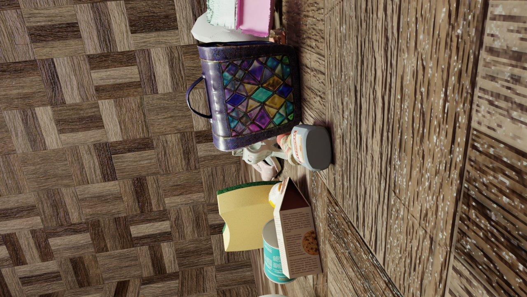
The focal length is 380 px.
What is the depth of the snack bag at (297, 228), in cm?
83.6
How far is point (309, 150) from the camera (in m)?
0.65
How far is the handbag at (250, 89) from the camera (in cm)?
77.5
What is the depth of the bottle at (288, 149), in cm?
81.4
